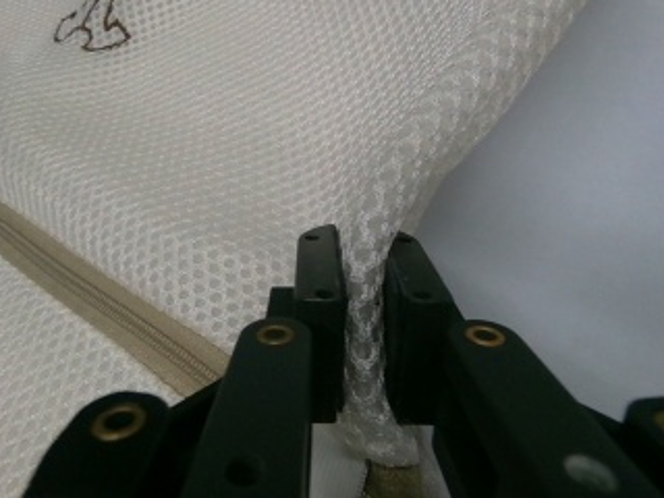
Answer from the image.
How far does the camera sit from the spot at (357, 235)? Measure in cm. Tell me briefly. The spot at (357, 235) is at a depth of 9.2 cm.
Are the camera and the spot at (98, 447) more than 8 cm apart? no
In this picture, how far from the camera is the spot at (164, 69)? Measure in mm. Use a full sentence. The spot at (164, 69) has a depth from the camera of 169 mm.
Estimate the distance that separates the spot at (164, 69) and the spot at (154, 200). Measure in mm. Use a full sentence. The segment joining the spot at (164, 69) and the spot at (154, 200) has a length of 66 mm.
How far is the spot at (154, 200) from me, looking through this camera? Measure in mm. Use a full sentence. Along the camera's viewing axis, the spot at (154, 200) is 133 mm out.
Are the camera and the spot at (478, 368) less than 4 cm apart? no
